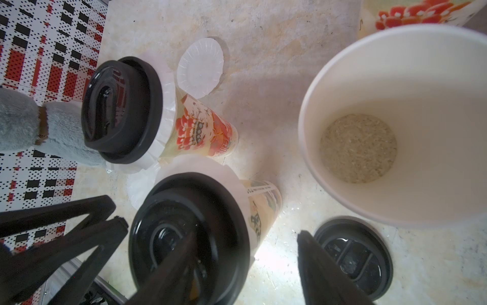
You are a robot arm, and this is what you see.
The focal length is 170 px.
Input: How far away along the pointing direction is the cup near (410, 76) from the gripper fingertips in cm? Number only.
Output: 4.8
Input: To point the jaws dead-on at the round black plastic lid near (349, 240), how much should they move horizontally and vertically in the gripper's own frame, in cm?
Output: right 12.7; down 9.9
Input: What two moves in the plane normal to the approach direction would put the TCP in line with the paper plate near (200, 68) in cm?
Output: left 9.5; up 7.1
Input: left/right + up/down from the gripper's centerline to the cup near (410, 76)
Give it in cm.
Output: right 9.8; up 7.9
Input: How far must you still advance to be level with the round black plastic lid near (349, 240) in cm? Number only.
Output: 8.0
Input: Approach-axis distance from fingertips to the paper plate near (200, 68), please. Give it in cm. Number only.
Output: 31.8
